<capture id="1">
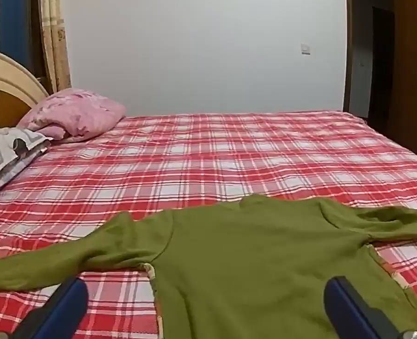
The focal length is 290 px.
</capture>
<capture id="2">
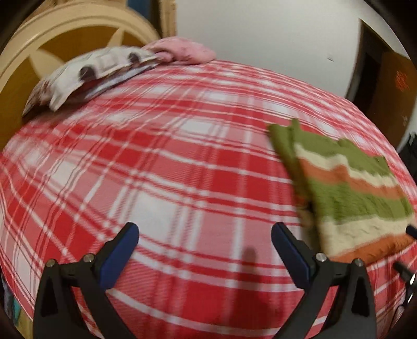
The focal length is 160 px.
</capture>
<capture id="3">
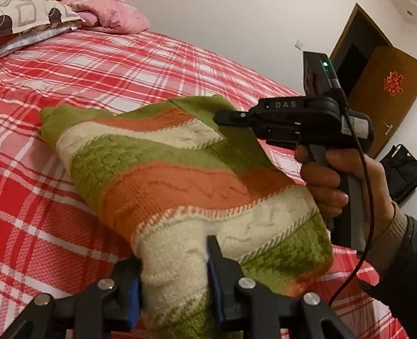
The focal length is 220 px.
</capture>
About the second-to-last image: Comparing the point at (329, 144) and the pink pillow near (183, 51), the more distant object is the pink pillow near (183, 51).
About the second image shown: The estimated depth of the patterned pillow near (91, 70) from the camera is thirty centimetres.
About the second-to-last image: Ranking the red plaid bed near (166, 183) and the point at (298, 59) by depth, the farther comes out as the point at (298, 59).
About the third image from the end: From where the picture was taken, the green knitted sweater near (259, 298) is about thirty-seven centimetres away.
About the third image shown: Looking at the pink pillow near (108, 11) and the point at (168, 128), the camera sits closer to the point at (168, 128).
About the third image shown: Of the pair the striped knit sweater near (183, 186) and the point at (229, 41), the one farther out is the point at (229, 41).
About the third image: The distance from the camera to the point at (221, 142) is twenty-three centimetres.
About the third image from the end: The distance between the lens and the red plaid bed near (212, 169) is eighty-three centimetres.
